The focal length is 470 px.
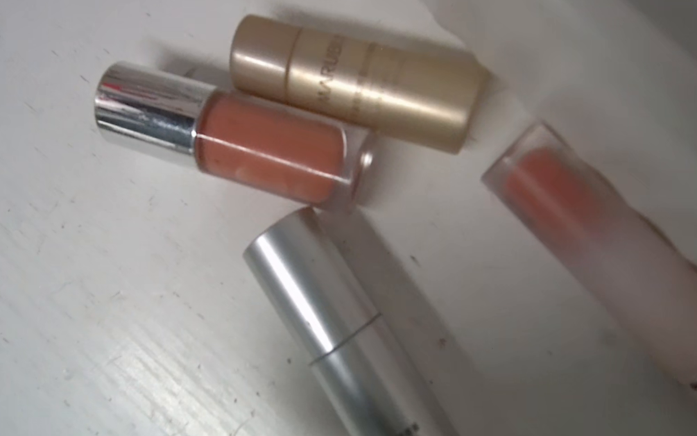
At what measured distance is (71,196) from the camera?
0.466 ft

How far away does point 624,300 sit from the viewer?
11.8 cm

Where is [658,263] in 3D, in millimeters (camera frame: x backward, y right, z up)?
(-116, 70, -10)

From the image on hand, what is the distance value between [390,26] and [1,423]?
0.170 m

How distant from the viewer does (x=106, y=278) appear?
13.9 cm

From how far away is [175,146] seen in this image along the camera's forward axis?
125mm

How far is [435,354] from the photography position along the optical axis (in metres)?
0.129

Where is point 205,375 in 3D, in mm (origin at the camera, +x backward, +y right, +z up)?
(-134, -43, -44)

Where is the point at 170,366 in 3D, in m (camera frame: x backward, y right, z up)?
(-0.135, -0.055, -0.043)

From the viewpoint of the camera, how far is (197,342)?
5.30 inches

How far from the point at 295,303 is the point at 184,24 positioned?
8.8 centimetres

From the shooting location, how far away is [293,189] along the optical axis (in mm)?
122

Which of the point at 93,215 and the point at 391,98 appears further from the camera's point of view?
the point at 93,215

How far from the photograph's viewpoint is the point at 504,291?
0.421ft

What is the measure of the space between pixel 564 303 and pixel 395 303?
0.043 meters

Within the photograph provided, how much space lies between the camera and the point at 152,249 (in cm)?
13.8

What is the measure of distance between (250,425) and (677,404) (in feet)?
0.362

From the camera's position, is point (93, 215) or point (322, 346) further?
point (93, 215)

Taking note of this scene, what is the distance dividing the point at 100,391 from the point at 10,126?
88 millimetres

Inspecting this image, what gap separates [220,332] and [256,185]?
43 millimetres
